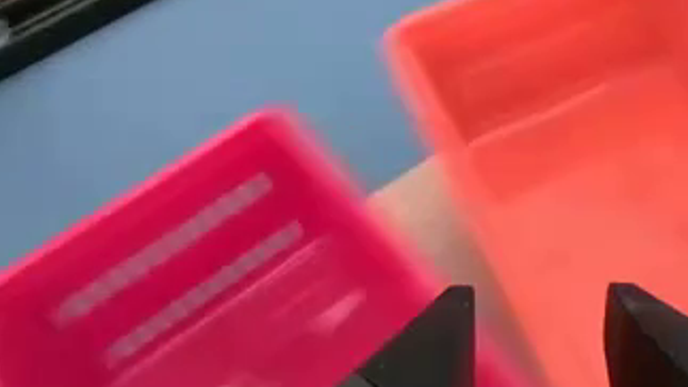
Q1. Range to the point at (290, 245) in m? Digits only.
A1. 0.267

Q2. what is the distance from camera to the point at (333, 122) minus the distance to the point at (179, 190)
Answer in m. Digits only.
A2. 0.146

Q3. Can you measure the point at (290, 245) to the point at (179, 190) in m? Digits only.
A3. 0.049

Q4. Could you estimate how far the point at (661, 211) is from the camera in m? Digits only.
A4. 0.217

Q5. Identify the one closer to the camera: the point at (582, 190) or the point at (674, 292).
A5. point at (674, 292)

Q6. Need depth of the point at (205, 220) from the camera. Answer in m. Digits only.
A6. 0.247

Q7. How far from the point at (661, 211) is the point at (333, 122) in m? Digits only.
A7. 0.205

Q8. How far apart, point to point, are the point at (582, 190) and the point at (674, 292) in m? Digits only.
A8. 0.050

